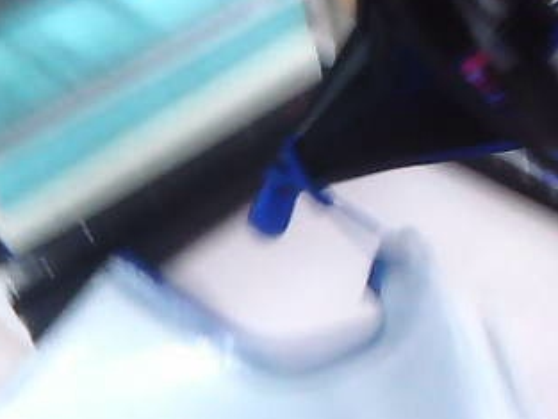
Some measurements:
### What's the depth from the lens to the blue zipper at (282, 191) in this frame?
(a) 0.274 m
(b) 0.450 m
a

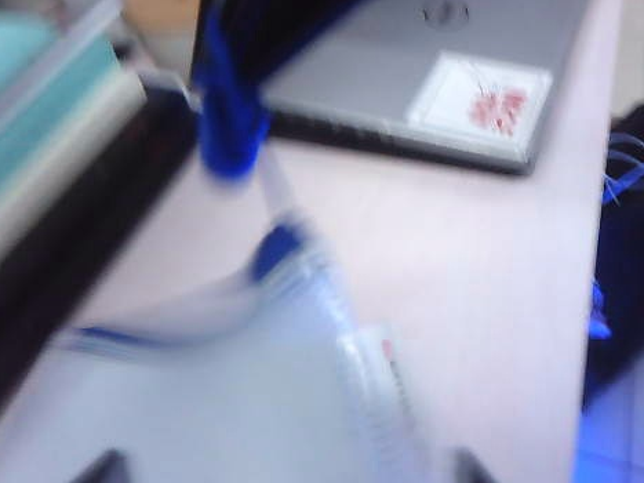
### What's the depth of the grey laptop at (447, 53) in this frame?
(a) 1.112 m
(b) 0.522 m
b

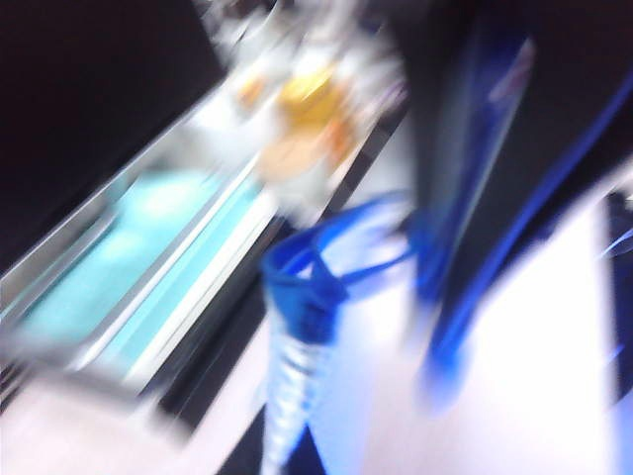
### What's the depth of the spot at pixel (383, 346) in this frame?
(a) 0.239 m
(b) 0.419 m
b

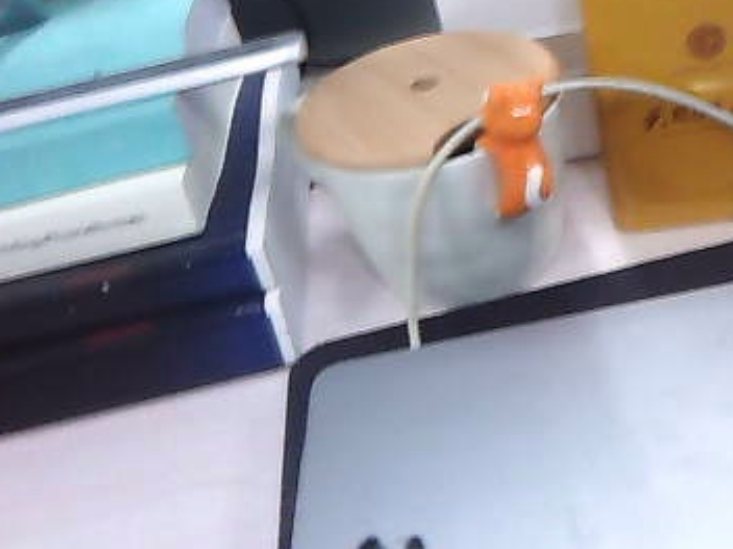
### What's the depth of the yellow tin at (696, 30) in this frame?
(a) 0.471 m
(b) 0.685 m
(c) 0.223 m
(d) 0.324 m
d

